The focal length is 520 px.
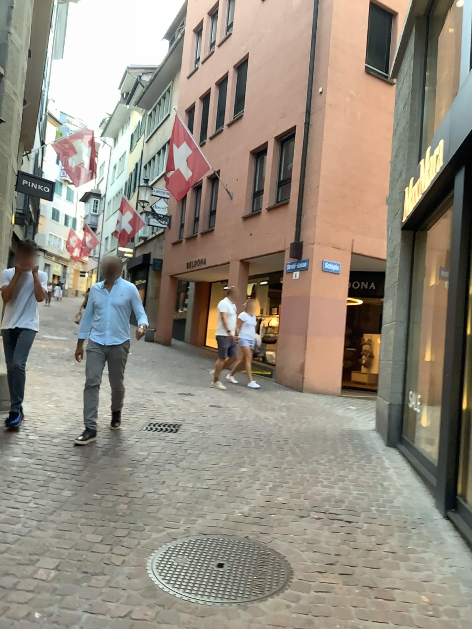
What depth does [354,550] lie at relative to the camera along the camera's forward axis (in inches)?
115

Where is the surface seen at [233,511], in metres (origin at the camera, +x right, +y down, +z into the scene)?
(-0.01, 1.32, 3.40)

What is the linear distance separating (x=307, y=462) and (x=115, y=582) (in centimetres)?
259

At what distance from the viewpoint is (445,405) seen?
3.46 meters

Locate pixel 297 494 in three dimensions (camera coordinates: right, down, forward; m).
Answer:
(0.46, 1.36, 3.83)

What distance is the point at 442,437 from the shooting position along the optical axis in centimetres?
353

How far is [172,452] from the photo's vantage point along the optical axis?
4676mm

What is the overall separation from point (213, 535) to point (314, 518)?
2.40ft

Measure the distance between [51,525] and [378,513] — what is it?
2.07 m

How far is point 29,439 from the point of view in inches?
181

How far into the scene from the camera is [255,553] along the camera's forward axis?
9.25ft

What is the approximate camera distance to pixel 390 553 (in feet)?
9.55

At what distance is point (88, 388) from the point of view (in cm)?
472

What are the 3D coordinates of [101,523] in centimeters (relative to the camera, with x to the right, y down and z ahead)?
(-78, 126, 306)

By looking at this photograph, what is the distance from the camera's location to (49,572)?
2.47 metres
